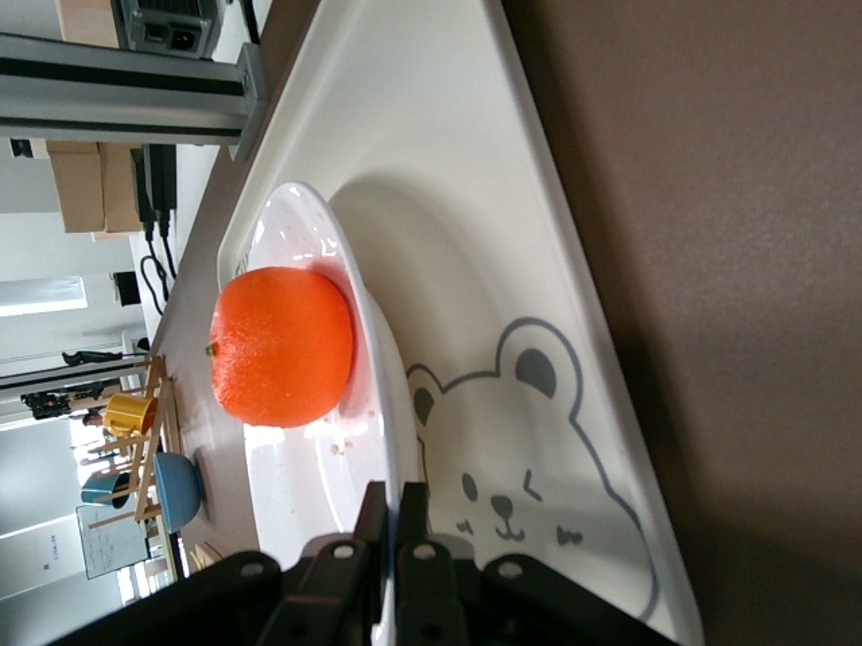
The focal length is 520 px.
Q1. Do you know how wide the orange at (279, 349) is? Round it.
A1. Something like 6 cm.

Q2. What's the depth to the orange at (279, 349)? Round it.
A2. 20 cm or so.

